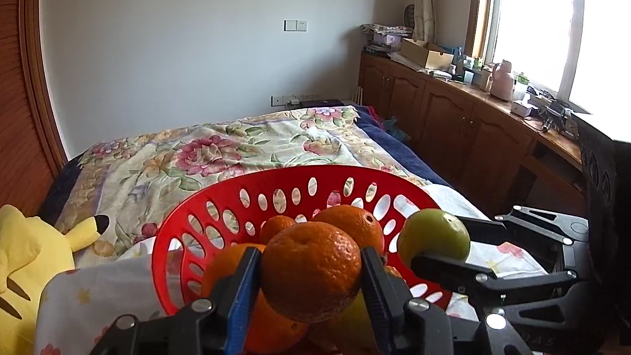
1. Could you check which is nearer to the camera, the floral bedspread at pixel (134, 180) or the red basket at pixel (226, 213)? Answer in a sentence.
Comparing the floral bedspread at pixel (134, 180) and the red basket at pixel (226, 213), the smaller distance from the camera belongs to the red basket.
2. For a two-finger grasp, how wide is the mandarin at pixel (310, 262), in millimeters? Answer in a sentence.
The physical width of the mandarin at pixel (310, 262) comes out to 41 millimeters.
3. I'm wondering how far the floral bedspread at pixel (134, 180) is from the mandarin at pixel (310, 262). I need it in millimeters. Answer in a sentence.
The mandarin at pixel (310, 262) and the floral bedspread at pixel (134, 180) sit about 975 millimeters from each other.
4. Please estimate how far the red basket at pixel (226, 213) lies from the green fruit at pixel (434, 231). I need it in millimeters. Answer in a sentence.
distance from the red basket at pixel (226, 213) to the green fruit at pixel (434, 231) is roughly 204 millimeters
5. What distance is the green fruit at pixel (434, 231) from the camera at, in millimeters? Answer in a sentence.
The camera sees the green fruit at pixel (434, 231) at a depth of 156 millimeters.
